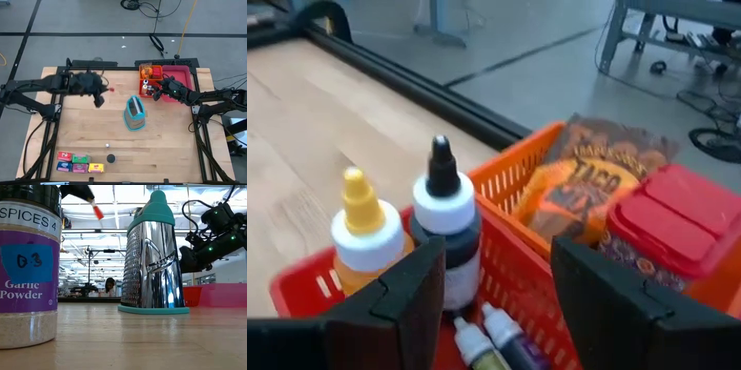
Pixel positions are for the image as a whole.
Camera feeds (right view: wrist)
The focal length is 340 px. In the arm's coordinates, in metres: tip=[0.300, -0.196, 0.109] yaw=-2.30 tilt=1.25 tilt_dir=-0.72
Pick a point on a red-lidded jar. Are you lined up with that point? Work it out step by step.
Red-lidded jar: at (673, 223)
Spot straight below the gripper: (491, 368)
Offset right in the image ≈ 0.083 m
Offset up in the image ≈ 0.035 m
Image right, in the arm's axes = (cos(yaw), sin(yaw)) = (cos(-2.30), sin(-2.30)) = (-0.666, -0.746)
Image up, in the arm's axes = (-sin(yaw), cos(yaw)) = (0.746, -0.666)
Move = offset right · image right + offset up · image up = 0.083 · (-0.666, -0.746) + 0.035 · (0.746, -0.666) = (-0.029, -0.085) m
Goal = tip + move = (0.300, -0.196) + (-0.029, -0.085) = (0.271, -0.281) m
Distance to move = √((-0.029)² + (-0.085)²) = 0.090 m
Lined up (within 0.02 m)? 0.090 ≥ 0.02, so no
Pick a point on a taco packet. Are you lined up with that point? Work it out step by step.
Taco packet: at (579, 189)
Spot straight below the gripper: (491, 368)
Offset right in the image ≈ 0.065 m
Offset up in the image ≈ 0.104 m
Image right, in the arm's axes = (cos(yaw), sin(yaw)) = (cos(-2.30), sin(-2.30)) = (-0.666, -0.746)
Image up, in the arm's axes = (-sin(yaw), cos(yaw)) = (0.746, -0.666)
Move = offset right · image right + offset up · image up = 0.065 · (-0.666, -0.746) + 0.104 · (0.746, -0.666) = (0.034, -0.118) m
Goal = tip + move = (0.300, -0.196) + (0.034, -0.118) = (0.334, -0.314) m
Distance to move = √(0.034² + (-0.118)²) = 0.123 m
Lined up (within 0.02 m)? 0.123 ≥ 0.02, so no
